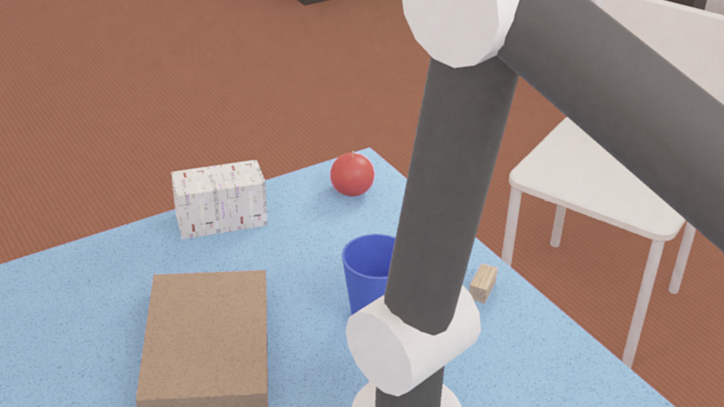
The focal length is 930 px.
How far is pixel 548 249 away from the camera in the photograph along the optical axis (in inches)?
114.25

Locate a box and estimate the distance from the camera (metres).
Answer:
(219, 198), 1.338 metres

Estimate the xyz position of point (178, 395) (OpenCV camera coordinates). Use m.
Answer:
(-0.210, 0.220, 1.068)

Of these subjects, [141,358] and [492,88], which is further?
[141,358]

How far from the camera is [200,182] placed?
1.342m

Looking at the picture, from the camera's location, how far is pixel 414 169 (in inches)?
32.42

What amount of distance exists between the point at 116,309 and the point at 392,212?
0.436m

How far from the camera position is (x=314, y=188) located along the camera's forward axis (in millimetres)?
1474

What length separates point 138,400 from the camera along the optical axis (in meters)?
1.062

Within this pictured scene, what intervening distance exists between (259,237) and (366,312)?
45.9cm

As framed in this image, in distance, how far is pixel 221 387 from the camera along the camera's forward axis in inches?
42.49

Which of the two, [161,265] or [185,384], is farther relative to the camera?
[161,265]

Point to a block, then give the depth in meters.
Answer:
(483, 283), 1.255 meters

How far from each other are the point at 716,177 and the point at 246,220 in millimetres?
874

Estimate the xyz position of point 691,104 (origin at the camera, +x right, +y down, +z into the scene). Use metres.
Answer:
(0.217, -0.065, 0.614)

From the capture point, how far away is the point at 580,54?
645mm

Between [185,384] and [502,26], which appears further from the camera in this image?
[185,384]

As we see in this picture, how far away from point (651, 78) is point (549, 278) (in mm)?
2212

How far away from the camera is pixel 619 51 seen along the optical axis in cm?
63.9
